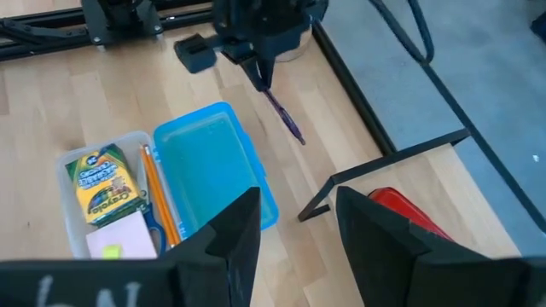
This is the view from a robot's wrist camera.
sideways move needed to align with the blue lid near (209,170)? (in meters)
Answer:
Left by 0.108 m
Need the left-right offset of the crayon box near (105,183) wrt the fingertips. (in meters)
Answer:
Left by 0.240 m
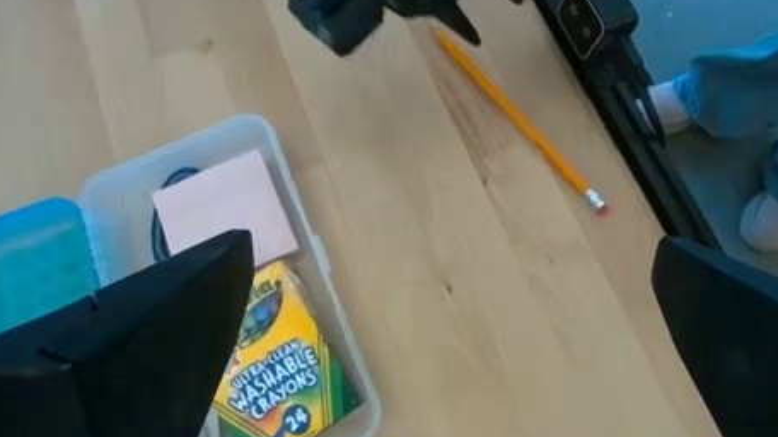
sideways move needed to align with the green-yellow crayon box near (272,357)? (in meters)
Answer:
Left by 0.086 m
